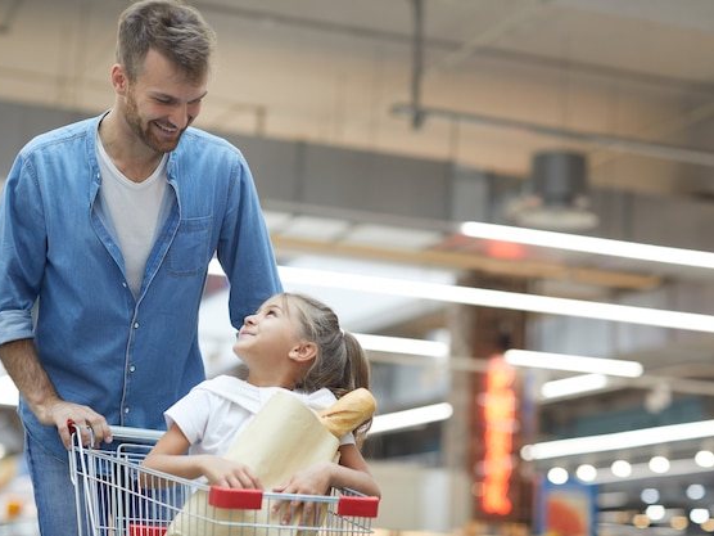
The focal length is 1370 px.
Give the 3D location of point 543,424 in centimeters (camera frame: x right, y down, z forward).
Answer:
(260, 218, 1912)

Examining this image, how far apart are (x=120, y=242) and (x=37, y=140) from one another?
0.22m

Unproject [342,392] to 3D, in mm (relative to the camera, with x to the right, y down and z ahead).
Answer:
(-24, 205, 2254)

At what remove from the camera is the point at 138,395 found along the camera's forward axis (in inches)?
92.2

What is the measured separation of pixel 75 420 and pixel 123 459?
10 cm

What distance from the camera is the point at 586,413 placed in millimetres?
19002

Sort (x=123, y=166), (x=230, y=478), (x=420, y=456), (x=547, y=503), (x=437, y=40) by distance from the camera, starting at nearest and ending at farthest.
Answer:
(x=230, y=478), (x=123, y=166), (x=437, y=40), (x=547, y=503), (x=420, y=456)

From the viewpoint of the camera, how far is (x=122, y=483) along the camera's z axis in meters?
2.38

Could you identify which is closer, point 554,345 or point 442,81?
point 442,81

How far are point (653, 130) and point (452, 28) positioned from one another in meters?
2.89

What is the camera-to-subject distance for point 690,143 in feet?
39.7

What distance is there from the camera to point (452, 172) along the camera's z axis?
1121 centimetres

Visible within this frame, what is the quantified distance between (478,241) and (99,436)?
1052 centimetres

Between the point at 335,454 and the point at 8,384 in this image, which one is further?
the point at 8,384

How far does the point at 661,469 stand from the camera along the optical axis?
2031 cm

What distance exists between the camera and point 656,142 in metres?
11.6

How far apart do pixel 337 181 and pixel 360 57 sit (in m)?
0.98

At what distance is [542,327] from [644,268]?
2089 mm

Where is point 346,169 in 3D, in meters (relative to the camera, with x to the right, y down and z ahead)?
(-0.09, -0.78, 10.83)

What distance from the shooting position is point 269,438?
1.97 m

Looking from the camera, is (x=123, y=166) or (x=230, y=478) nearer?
(x=230, y=478)

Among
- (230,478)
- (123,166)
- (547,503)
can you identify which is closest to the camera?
(230,478)

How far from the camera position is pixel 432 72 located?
10976 mm
